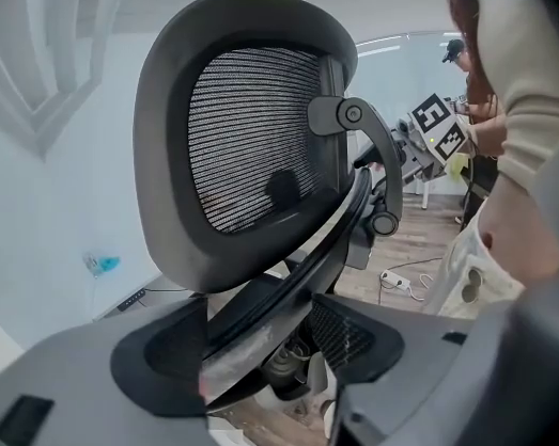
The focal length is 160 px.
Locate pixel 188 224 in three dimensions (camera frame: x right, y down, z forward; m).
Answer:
(-0.050, 0.001, 0.080)

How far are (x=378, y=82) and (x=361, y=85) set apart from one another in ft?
0.88

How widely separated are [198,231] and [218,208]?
2.0 centimetres

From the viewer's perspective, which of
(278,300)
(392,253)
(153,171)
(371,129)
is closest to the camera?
(153,171)

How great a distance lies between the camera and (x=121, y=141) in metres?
0.70

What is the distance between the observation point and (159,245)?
0.08 meters

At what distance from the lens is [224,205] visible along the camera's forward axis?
0.10 meters

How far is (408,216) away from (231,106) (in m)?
2.40

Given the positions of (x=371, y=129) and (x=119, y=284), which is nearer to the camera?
(x=371, y=129)

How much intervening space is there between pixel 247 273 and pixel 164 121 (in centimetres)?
10.3

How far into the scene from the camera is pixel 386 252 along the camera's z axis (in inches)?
57.74

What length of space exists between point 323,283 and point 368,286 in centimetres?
139.0

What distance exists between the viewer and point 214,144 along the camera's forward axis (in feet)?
0.30

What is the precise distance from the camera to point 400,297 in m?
1.05

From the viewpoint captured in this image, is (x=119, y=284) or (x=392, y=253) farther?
(x=392, y=253)

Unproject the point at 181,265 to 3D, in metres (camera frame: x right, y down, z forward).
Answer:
(-0.057, 0.026, 0.082)

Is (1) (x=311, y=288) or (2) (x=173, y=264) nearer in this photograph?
(2) (x=173, y=264)

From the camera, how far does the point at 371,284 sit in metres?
1.23

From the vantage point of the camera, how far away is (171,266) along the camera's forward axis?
0.08 m

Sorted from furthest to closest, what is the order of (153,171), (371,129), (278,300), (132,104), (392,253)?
(392,253)
(132,104)
(371,129)
(278,300)
(153,171)

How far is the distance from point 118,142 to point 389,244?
2.49 m

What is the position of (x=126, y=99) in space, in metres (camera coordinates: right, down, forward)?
(-1.057, -0.878, 0.648)

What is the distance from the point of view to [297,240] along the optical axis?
0.12 meters
